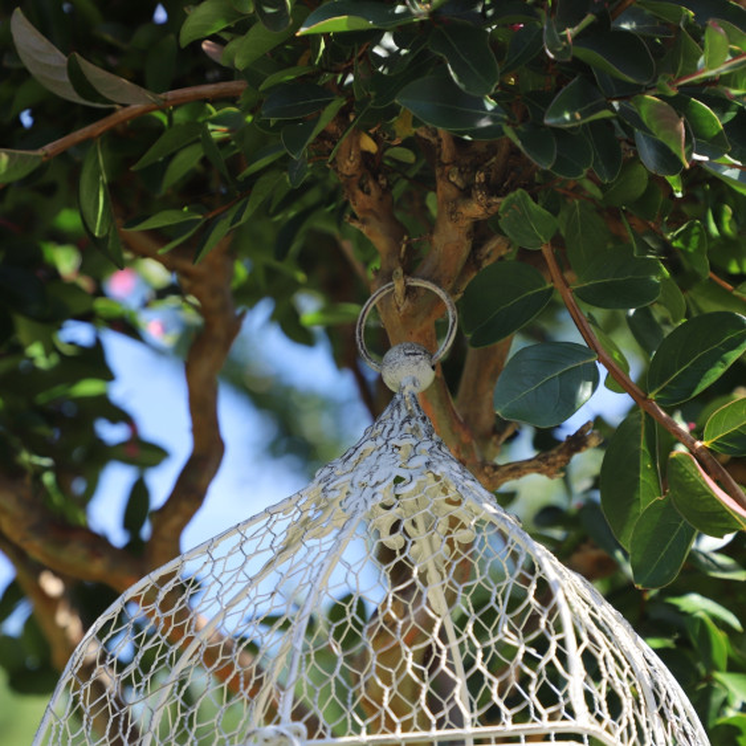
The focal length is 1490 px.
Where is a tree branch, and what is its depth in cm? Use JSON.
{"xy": [198, 386], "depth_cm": 98.3}
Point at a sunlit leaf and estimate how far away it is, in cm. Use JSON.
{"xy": [630, 475], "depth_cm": 61.6}
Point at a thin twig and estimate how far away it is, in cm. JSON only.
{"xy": [143, 110], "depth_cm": 69.6}
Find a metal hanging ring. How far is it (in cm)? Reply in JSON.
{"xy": [386, 293], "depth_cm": 66.4}
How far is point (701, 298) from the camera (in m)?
0.74
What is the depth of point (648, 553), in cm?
58.4
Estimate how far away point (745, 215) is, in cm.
67.6
